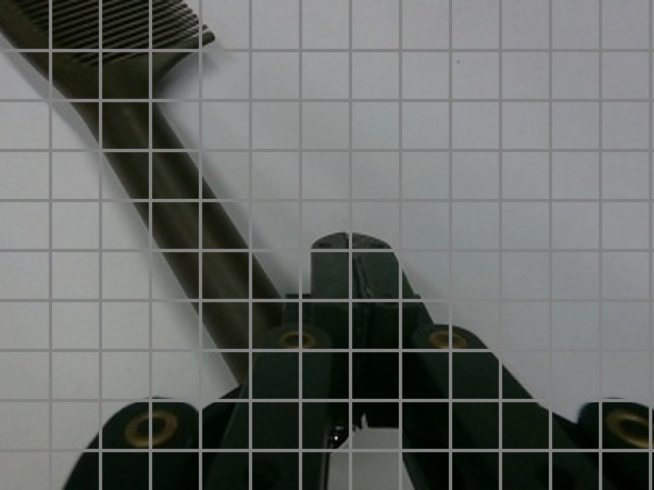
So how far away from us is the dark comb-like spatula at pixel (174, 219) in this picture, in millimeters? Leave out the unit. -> 90
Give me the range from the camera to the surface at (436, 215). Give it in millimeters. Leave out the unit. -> 132
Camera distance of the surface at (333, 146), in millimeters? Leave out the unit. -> 134
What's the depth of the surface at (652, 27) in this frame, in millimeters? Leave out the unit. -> 167
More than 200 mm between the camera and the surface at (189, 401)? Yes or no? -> No
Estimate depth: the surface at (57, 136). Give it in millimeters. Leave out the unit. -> 124
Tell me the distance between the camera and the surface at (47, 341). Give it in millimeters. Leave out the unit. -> 108
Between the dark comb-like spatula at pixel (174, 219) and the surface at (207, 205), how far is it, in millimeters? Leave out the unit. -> 7
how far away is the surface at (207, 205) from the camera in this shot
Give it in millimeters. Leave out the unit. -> 93
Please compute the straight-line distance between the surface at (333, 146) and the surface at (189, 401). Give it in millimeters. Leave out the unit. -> 82
